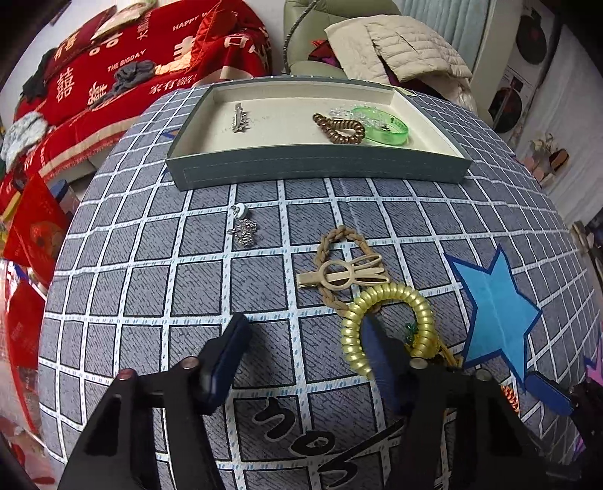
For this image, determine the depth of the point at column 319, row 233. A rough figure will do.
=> Looks like 6 in.
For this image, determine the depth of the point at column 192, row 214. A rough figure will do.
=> Looks like 6 in.
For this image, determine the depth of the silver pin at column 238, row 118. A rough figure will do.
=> Looks like 9 in.
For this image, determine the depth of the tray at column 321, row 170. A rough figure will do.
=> Looks like 7 in.
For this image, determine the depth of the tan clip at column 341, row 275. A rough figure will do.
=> Looks like 5 in.
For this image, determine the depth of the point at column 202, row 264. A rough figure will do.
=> Looks like 6 in.
